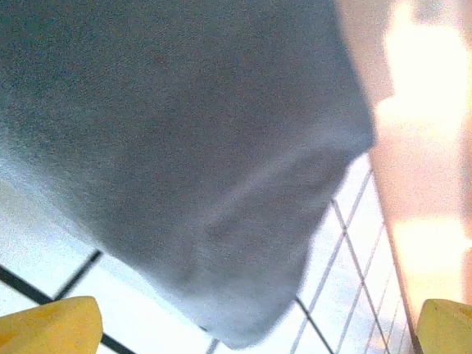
gripper axis vs the shirt seen at <183, 137>: inside 30 mm? Yes or no? -> No.
Would a 100 mm advance of the TCP along its approach vector fall short of the shirt seen at <183, 137>? Yes or no? -> No.
